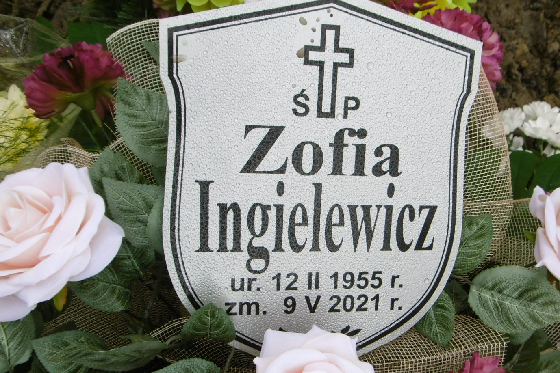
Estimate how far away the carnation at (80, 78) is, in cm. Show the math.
Opposite edges: (26, 77), (124, 77)
Physical span ~ 7.7 cm
Span in the image = 124 - 26 = 98 px
Focal length ~ 580 px
Depth = focal length * physical span / span in the image = 580 * 7.7 / 98 = 45.6 cm
